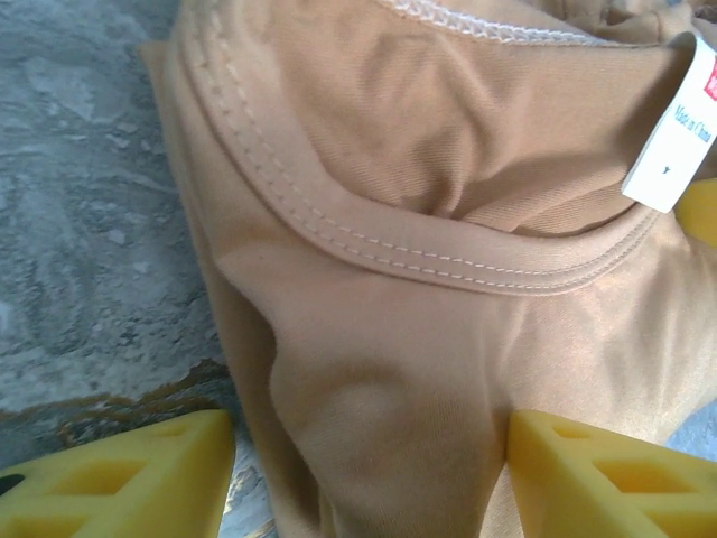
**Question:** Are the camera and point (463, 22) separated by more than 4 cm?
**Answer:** yes

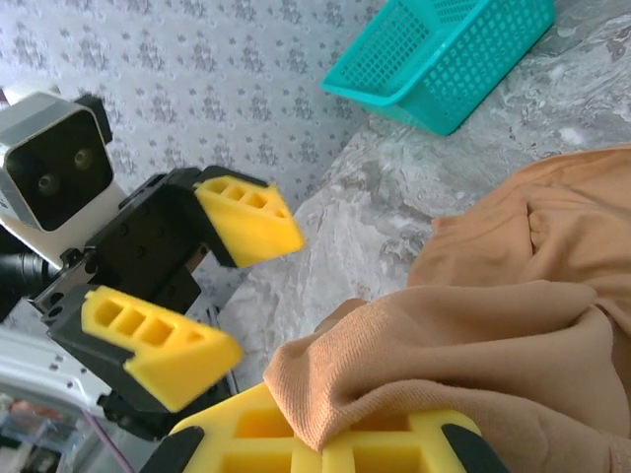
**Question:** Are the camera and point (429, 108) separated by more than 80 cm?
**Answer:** no

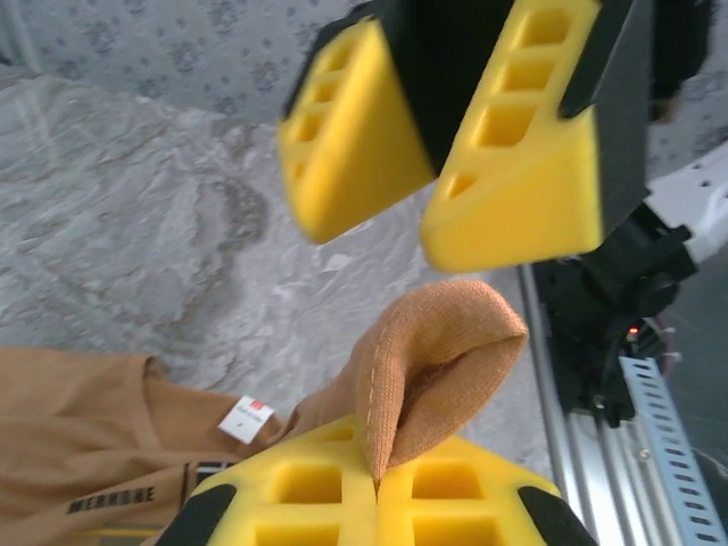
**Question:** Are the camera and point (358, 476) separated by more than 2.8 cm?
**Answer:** yes

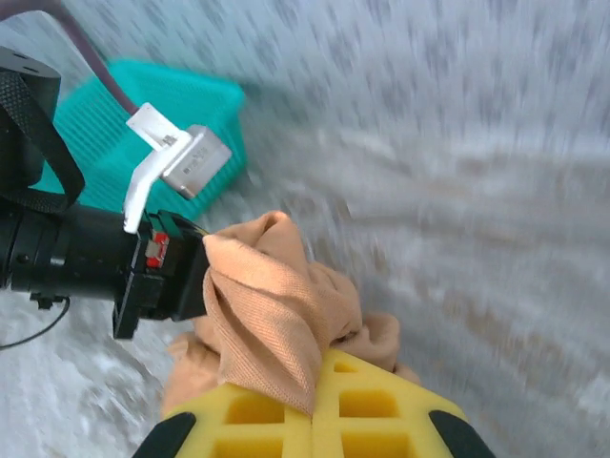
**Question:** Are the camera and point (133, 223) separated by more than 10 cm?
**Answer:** yes

